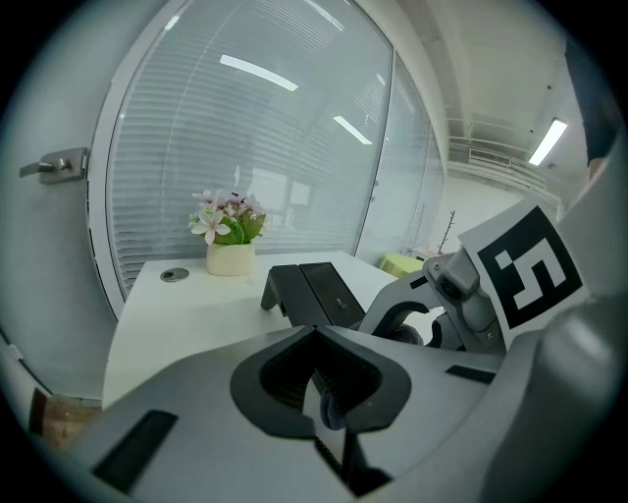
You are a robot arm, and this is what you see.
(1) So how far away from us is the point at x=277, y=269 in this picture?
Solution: 19.5 cm.
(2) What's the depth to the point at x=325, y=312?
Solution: 18.0 cm.
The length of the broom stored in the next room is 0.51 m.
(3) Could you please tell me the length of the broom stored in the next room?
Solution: It is 0.51 m.
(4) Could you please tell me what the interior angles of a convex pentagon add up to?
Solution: The interior angles of a convex pentagon add up to 540 degrees.
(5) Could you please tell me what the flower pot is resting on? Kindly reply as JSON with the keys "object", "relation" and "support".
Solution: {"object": "flower pot", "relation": "on", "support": "white table"}
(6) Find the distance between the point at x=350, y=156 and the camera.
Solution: 61.1 cm.
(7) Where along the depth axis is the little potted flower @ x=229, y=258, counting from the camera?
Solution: 30.9 cm.
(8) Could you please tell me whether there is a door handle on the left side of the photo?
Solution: Yes, there is.
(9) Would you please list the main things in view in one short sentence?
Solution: In view are a pot of flowers, a white table, a black object on the table, a door with a metal handle, glass panels with blinds, ceiling lights, a black-and-white square marker and parts of a gripper.
